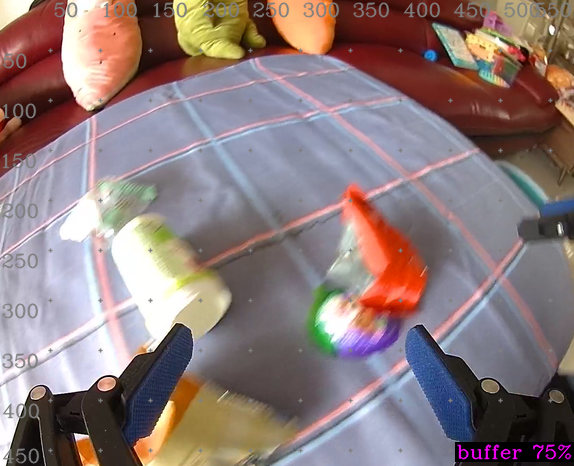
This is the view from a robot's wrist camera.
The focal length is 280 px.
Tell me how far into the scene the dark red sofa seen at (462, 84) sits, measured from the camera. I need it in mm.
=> 762 mm
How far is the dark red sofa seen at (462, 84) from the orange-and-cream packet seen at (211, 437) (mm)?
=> 1161 mm
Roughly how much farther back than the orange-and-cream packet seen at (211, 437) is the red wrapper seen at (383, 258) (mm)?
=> 64 mm
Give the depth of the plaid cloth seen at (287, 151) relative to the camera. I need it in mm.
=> 316 mm
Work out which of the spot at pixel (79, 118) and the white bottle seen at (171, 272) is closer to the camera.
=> the white bottle seen at (171, 272)
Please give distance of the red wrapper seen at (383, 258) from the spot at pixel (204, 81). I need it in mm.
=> 464 mm
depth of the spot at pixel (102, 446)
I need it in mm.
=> 38 mm
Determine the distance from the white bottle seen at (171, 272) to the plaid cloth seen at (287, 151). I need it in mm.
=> 210 mm
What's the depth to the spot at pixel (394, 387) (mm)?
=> 168 mm
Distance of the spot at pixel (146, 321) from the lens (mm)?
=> 189 mm
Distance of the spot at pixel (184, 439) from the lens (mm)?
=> 105 mm
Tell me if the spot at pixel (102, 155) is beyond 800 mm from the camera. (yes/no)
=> no
